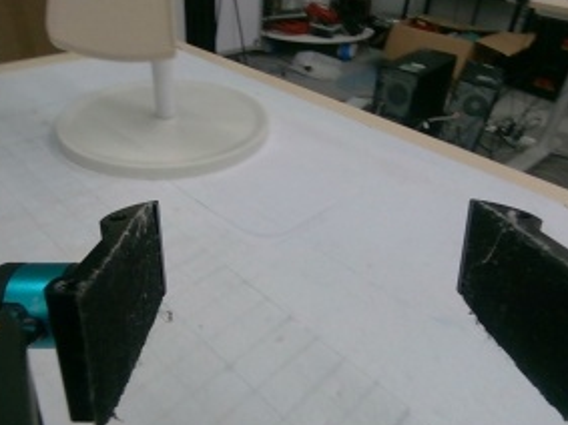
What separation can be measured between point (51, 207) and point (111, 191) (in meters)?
0.046

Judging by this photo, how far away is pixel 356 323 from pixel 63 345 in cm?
20.9

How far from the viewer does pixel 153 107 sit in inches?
18.02

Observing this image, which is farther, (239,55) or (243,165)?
(239,55)

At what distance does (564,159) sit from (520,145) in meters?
0.185

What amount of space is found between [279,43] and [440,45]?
1.079m

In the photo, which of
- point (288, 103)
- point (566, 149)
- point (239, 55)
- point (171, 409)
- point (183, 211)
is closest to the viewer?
point (171, 409)

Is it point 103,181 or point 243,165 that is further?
point 243,165

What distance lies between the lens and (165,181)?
360 millimetres

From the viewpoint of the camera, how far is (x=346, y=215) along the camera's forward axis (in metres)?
0.341

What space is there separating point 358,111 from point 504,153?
63.05 inches

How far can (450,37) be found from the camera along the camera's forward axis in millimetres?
2455

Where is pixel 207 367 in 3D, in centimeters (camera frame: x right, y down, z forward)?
(-3.9, 8.0, 22.2)

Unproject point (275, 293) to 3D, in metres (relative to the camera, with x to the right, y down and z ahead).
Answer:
(-0.005, 0.050, 0.268)

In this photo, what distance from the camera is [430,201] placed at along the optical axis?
366 millimetres

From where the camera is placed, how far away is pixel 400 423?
8.15 inches

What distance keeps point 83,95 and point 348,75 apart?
2.393 m

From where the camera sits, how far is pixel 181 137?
15.91 inches

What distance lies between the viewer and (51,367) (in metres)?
0.214

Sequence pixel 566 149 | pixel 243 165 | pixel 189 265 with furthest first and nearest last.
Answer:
pixel 566 149, pixel 243 165, pixel 189 265

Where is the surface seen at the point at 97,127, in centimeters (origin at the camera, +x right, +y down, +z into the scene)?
(-17.9, -8.2, 41.1)

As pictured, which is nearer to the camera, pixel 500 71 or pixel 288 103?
pixel 288 103

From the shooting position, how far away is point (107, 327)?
71 mm
